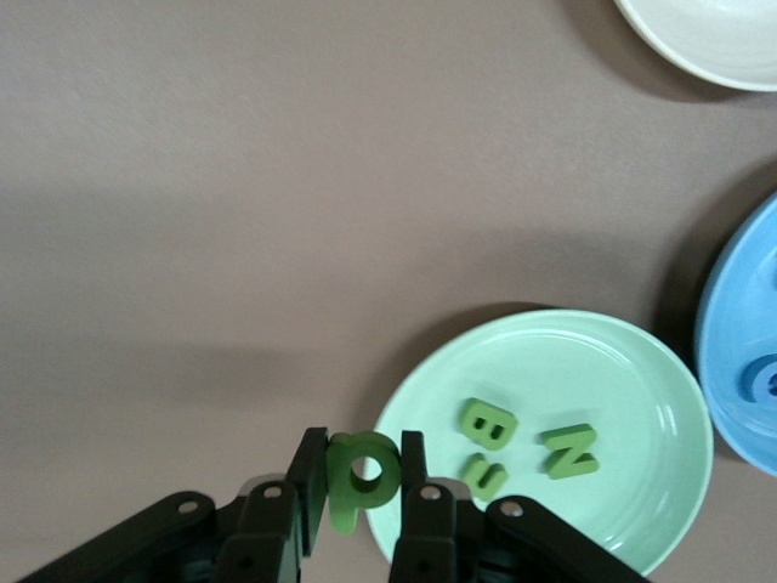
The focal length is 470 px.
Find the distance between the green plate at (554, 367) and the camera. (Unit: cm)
26.9 centimeters
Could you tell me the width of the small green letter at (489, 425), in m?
0.032 meters
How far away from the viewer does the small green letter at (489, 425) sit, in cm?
26.7 centimeters
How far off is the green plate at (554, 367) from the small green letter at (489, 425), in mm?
50 millimeters
